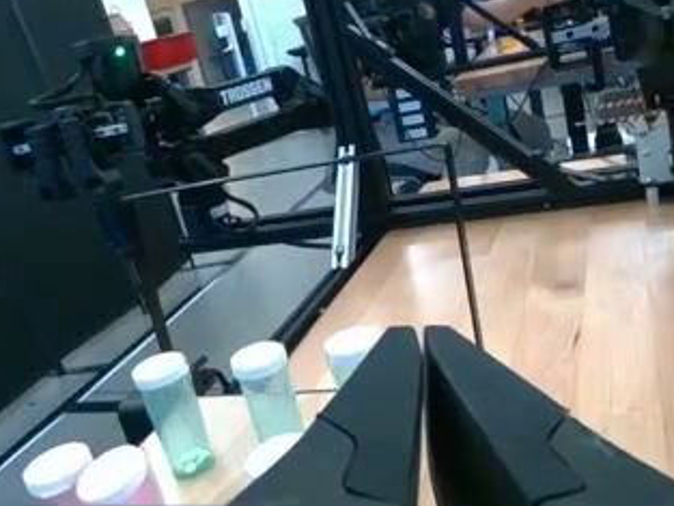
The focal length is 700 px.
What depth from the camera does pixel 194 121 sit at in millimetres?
917

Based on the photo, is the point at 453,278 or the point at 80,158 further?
the point at 80,158

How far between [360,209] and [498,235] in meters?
0.176

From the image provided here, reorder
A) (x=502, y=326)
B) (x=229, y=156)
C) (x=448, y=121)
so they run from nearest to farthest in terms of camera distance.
(x=502, y=326), (x=448, y=121), (x=229, y=156)

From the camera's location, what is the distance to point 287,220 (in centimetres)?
92.1

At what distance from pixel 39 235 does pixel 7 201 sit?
0.215m

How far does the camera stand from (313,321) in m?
0.659

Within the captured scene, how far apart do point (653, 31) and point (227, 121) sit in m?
0.640

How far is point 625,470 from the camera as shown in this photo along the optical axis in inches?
2.50

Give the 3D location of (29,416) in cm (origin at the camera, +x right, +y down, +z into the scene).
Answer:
(-130.8, 69.6, 303.9)

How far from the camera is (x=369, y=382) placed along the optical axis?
8.5 cm

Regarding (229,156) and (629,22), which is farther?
(229,156)

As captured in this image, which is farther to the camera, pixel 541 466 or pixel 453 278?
pixel 453 278

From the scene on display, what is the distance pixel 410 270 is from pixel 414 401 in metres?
0.613

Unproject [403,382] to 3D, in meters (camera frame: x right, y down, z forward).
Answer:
(0.008, 0.016, 0.085)

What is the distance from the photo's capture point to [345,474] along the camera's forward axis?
6.3 cm

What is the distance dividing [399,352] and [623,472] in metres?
0.037

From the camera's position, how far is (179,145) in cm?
90.5

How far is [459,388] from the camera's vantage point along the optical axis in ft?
0.283

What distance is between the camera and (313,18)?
78.1cm

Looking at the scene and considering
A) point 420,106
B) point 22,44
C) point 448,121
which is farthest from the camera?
point 22,44

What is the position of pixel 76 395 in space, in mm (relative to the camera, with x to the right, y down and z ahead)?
(-1159, 634, 3180)
